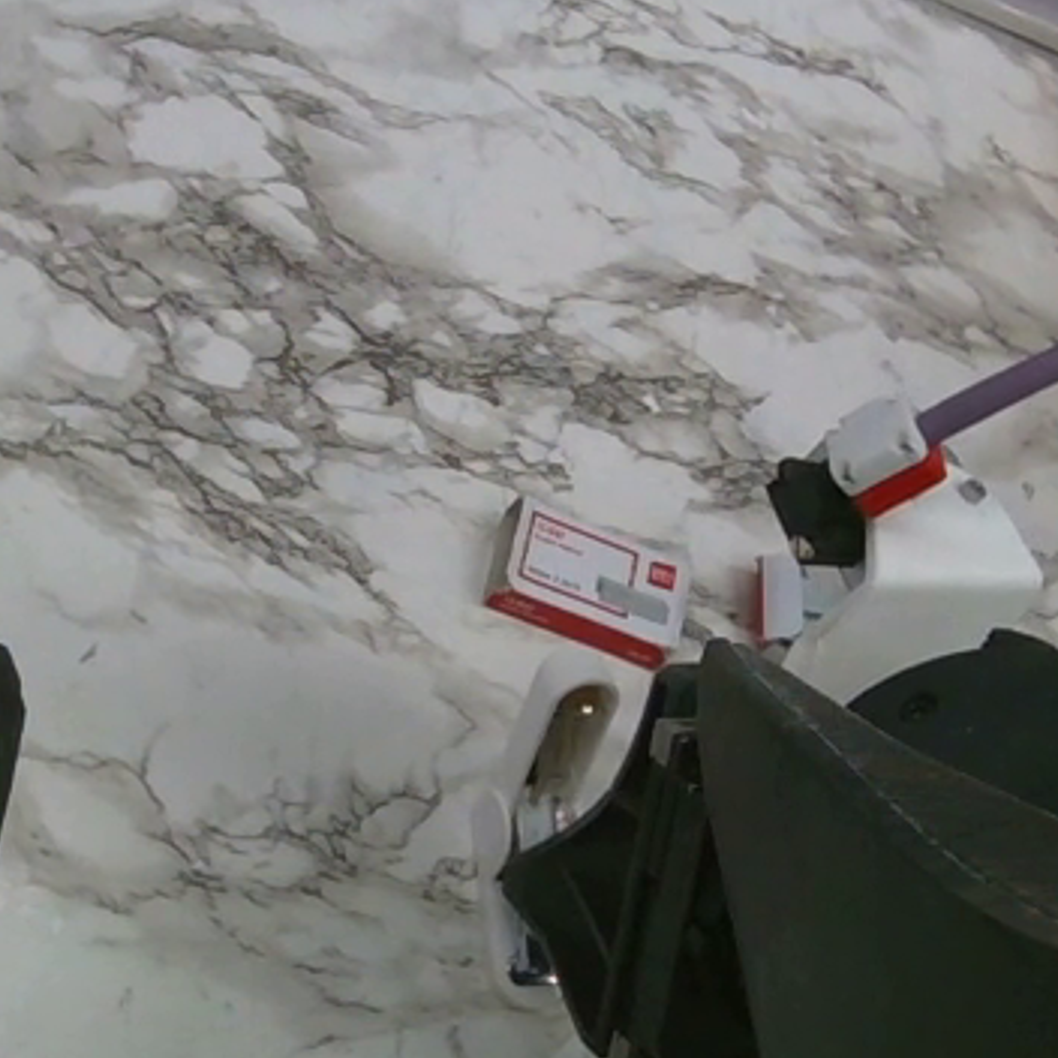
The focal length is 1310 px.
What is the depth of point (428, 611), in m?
0.447
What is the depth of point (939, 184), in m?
0.633
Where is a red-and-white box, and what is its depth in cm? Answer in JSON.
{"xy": [578, 581], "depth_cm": 45.3}
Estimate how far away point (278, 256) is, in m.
0.486
